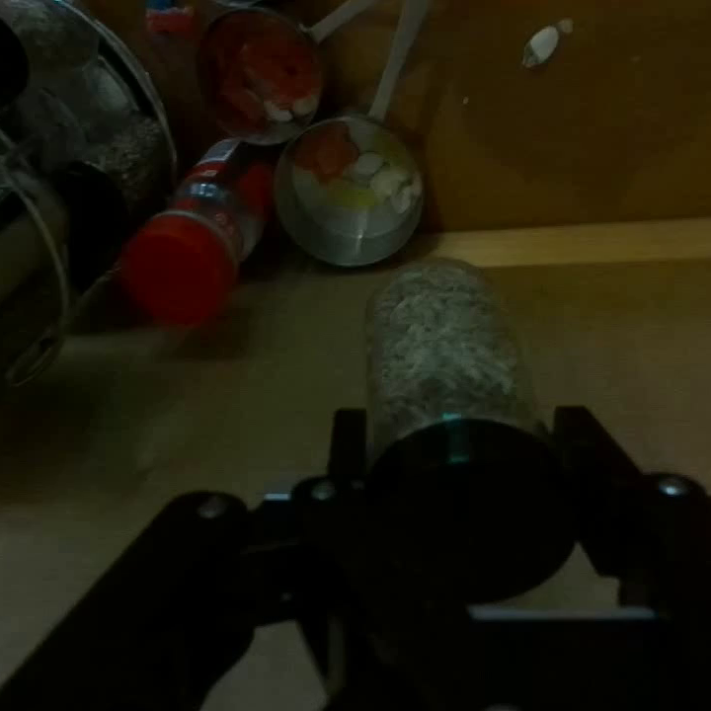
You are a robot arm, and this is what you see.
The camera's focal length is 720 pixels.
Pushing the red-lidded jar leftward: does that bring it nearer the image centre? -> no
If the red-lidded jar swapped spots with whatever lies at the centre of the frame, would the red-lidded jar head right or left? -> right
